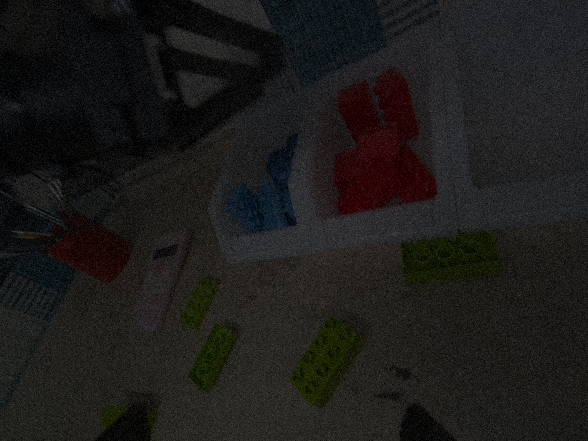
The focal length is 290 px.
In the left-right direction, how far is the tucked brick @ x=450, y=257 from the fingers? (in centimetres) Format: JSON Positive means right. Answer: {"right_cm": 13.4}
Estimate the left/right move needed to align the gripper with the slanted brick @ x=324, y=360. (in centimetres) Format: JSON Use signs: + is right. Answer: {"right_cm": 4.2}
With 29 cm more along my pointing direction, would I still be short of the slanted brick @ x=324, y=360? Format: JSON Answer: {"estimate": false}
